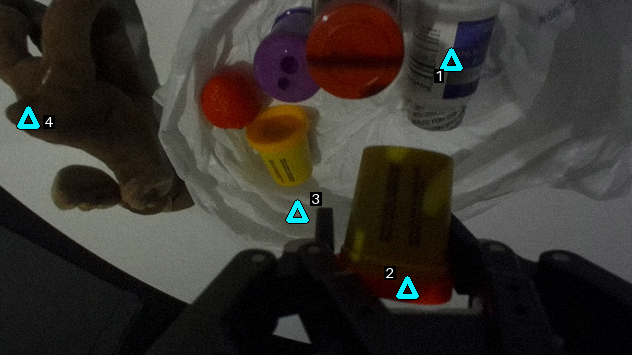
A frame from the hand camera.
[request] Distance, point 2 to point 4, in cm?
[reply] 23.9
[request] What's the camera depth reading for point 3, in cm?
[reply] 31.5
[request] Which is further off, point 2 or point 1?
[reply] point 1
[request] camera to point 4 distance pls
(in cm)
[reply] 22.0
